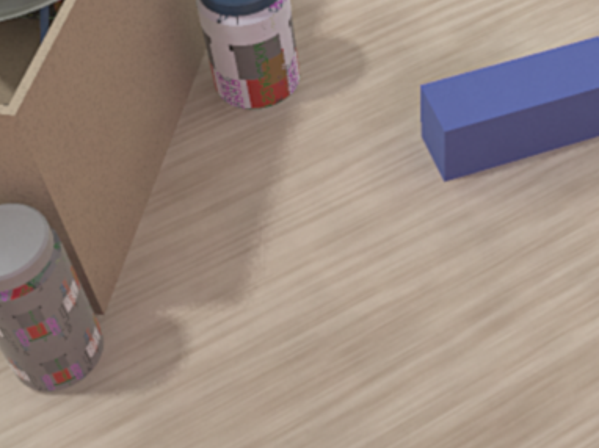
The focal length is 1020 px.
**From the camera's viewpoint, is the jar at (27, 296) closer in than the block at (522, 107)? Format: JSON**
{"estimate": true}

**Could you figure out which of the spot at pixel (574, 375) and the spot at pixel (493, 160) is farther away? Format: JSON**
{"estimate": "spot at pixel (493, 160)"}

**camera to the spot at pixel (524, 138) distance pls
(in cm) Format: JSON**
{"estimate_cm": 81.6}

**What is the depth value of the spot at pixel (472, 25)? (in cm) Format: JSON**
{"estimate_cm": 93.9}

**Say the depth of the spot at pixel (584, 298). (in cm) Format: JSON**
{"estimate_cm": 75.1}

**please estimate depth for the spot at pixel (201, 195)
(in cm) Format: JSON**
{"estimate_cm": 84.7}

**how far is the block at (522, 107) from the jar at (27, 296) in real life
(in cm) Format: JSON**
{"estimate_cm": 39.2}

